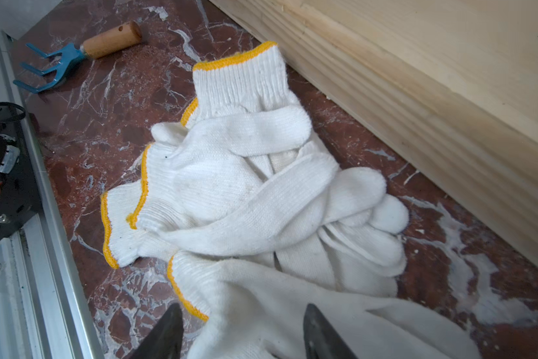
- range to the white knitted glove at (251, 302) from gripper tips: 3.9 centimetres.
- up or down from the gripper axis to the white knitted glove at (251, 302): Down.
